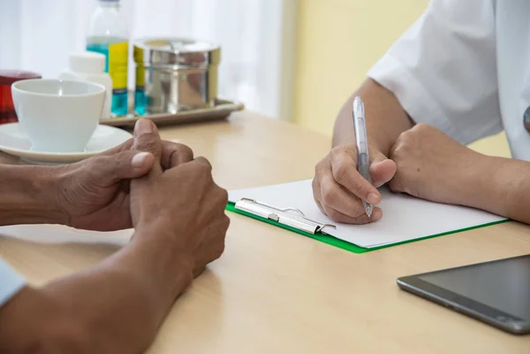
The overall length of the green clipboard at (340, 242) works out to 0.31 metres.
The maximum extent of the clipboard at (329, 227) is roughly 0.32 metres.
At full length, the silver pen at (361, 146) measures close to 0.14 metres.
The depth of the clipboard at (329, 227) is 1.36 metres.
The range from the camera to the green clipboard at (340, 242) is 1.33 metres.
